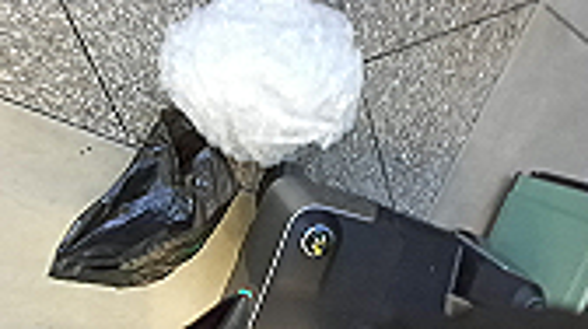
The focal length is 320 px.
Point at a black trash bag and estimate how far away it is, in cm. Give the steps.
Location: (145, 225)
Edge pixels: (110, 189), (189, 253)
Size in pixels = sqrt((189 - 110)^2 + (253 - 189)^2) = 102 px
Real size ≈ 16.9 cm
Distance from the camera = focal length * real size / size in pixels = 320 * 16.9 / 102 = 53.0 cm
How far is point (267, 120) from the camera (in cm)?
49.9
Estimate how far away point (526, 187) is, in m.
0.916
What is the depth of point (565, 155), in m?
1.059
